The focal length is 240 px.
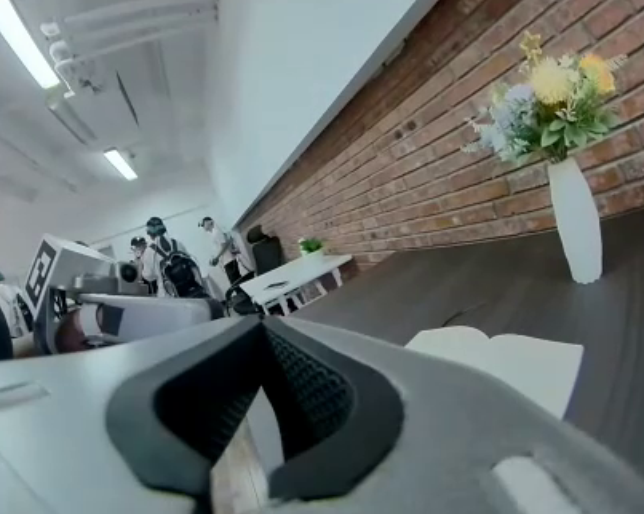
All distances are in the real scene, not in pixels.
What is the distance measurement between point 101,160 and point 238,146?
292.2 cm

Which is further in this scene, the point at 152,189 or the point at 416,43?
the point at 152,189

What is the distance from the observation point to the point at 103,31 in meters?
0.690

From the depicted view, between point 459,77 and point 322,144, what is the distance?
30.94 inches

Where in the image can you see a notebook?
(520, 363)

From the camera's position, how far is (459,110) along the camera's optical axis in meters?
0.604

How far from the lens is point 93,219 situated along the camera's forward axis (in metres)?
3.194

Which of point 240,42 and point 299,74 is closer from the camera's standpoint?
point 299,74

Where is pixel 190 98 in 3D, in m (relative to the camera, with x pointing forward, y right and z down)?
(2.203, -1.539, -1.912)

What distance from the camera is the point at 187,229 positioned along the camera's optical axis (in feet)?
13.264

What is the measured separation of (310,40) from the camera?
703 millimetres

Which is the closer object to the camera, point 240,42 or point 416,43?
point 416,43

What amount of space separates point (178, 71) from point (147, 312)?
282.9 centimetres

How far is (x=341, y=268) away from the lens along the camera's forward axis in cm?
150.5

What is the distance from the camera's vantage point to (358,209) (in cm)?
122.8

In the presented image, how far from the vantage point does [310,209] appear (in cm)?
165.1

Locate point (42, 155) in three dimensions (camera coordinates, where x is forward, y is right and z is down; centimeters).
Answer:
(173.7, -387.0, -122.4)

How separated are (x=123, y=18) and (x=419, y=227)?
7.040ft
